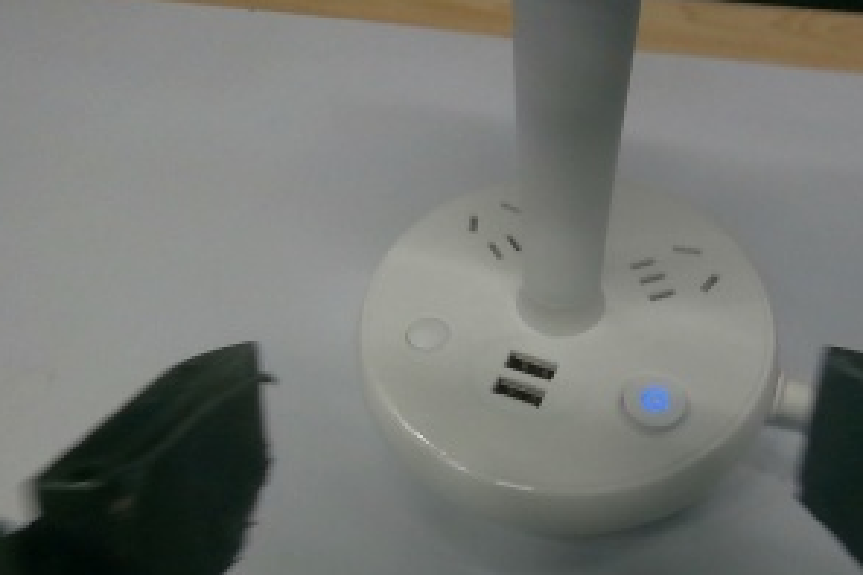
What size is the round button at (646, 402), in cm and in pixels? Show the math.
True size ≈ 1.5 cm
Endpoints: (625, 402), (686, 402)
Size in pixels = 686 − 625 = 61 px
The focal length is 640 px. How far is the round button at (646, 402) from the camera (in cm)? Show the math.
Depth = focal length × true size / size in pixels = 640 × 1.5 / 61 = 15.7 cm
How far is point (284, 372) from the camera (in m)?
0.211
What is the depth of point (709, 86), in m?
0.288
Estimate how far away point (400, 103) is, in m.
0.298
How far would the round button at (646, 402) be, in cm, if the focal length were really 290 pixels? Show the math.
Depth = focal length × true size / size in pixels = 290 × 1.5 / 61 = 7.1 cm
